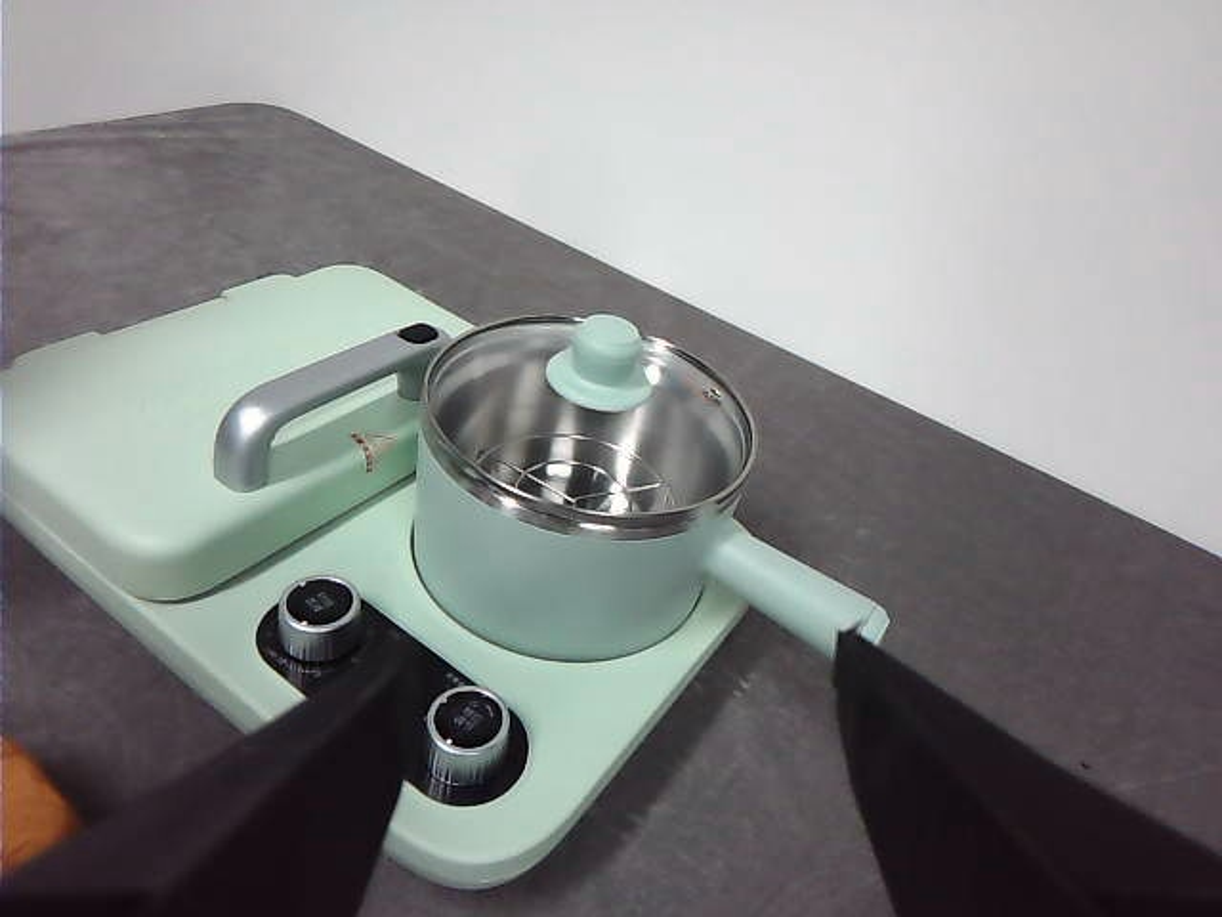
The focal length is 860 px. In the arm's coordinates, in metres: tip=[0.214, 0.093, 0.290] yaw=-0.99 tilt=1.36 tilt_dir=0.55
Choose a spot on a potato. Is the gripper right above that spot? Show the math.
Potato: pixel (29, 803)
Going straight down, the gripper lands: below the picture
Error right in the picture ≈ -0.181 m
Error up in the picture ≈ 0.102 m
Picture right, in the arm's axes = (cos(yaw), sin(yaw)) = (cos(-0.99), sin(-0.99)) = (0.549, -0.836)
Picture up, in the arm's axes = (-sin(yaw), cos(yaw)) = (0.836, 0.549)
Move = error right * picture right + error up * picture up = -0.181 * (0.549, -0.836) + 0.102 * (0.836, 0.549) = (-0.014, 0.207) m
Target = tip + move = (0.214, 0.093) + (-0.014, 0.207) = (0.200, 0.300) m
Length of the move = sqrt((-0.014)^2 + 0.207^2) = 0.207 m
Lined up (within 0.02 m)? 0.207 >= 0.02, so no
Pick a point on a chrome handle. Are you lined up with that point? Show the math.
Chrome handle: pixel (304, 400)
Going straight down, the gripper lands: below the picture
Error right in the picture ≈ -0.130 m
Error up in the picture ≈ 0.260 m
Picture right, in the arm's axes = (cos(yaw), sin(yaw)) = (cos(-0.99), sin(-0.99)) = (0.549, -0.836)
Picture up, in the arm's axes = (-sin(yaw), cos(yaw)) = (0.836, 0.549)
Move = error right * picture right + error up * picture up = -0.130 * (0.549, -0.836) + 0.260 * (0.836, 0.549) = (0.146, 0.251) m
Target = tip + move = (0.214, 0.093) + (0.146, 0.251) = (0.360, 0.344) m
Length of the move = sqrt(0.146^2 + 0.251^2) = 0.290 m
Lined up (within 0.02 m)? 0.290 >= 0.02, so no
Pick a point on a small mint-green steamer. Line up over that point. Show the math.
Small mint-green steamer: pixel (552, 547)
Going straight down, the gripper lands: below the picture
Error right in the picture ≈ -0.008 m
Error up in the picture ≈ 0.187 m
Picture right, in the arm's axes = (cos(yaw), sin(yaw)) = (cos(-0.99), sin(-0.99)) = (0.549, -0.836)
Picture up, in the arm's axes = (-sin(yaw), cos(yaw)) = (0.836, 0.549)
Move = error right * picture right + error up * picture up = -0.008 * (0.549, -0.836) + 0.187 * (0.836, 0.549) = (0.152, 0.109) m
Target = tip + move = (0.214, 0.093) + (0.152, 0.109) = (0.366, 0.202) m
Length of the move = sqrt(0.152^2 + 0.109^2) = 0.187 m
Lined up before the move (within 0.02 m)? 0.187 >= 0.02, so no
